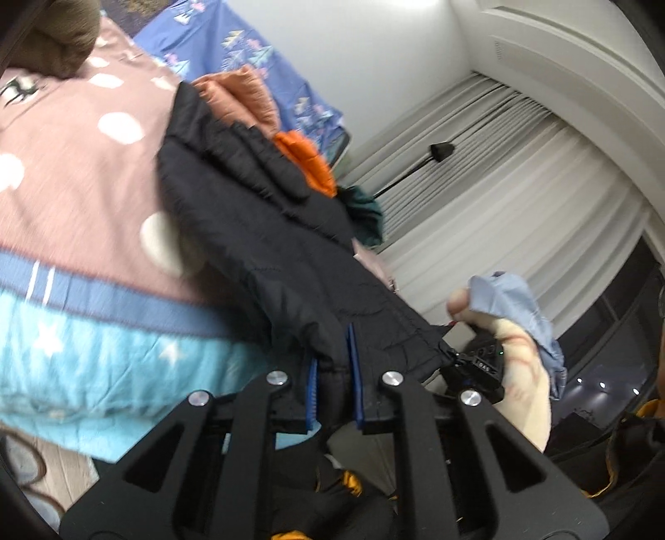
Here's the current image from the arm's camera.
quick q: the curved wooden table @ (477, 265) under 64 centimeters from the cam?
I can't answer that: there isn't a curved wooden table in the photo.
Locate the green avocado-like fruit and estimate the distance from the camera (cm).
I don't see the green avocado-like fruit anywhere in the frame.
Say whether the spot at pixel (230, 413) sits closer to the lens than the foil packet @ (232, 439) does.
I can't spot any foil packet.
